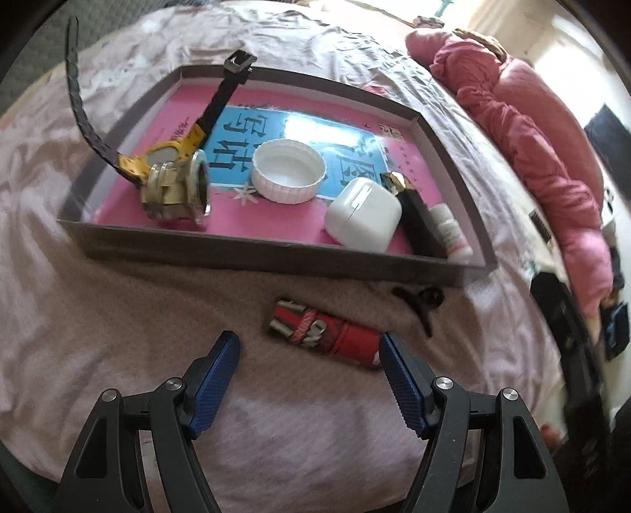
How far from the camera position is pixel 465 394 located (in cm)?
6.4

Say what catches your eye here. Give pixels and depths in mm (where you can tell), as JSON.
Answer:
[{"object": "black tube", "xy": [420, 223], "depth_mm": 161}, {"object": "black clip", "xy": [422, 302], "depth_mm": 161}, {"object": "red lighter", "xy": [327, 334], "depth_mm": 129}, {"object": "yellow watch", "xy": [166, 158]}, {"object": "white cap", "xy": [290, 170], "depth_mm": 160}, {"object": "white case", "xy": [363, 219], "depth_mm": 149}]

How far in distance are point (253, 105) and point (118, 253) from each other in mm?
196

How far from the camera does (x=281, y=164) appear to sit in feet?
0.52

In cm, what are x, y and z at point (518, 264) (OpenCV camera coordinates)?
(28.3, -0.8, 24.5)

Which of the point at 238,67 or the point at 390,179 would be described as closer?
the point at 238,67

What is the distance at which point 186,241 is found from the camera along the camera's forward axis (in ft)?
0.34

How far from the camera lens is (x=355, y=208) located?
5.89 inches

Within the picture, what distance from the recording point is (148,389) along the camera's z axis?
0.10 metres

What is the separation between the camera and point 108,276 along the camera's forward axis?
0.352 ft

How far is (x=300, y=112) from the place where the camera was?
21.9cm

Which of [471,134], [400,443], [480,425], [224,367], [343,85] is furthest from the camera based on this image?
[471,134]

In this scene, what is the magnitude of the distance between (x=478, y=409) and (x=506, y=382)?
0.18 m

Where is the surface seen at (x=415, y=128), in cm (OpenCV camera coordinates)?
(13.5, -18.5, 25.7)

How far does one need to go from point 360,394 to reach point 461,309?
107 mm

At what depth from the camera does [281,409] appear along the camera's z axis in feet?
0.37

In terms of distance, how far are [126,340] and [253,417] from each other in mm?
81

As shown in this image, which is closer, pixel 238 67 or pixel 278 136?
pixel 238 67
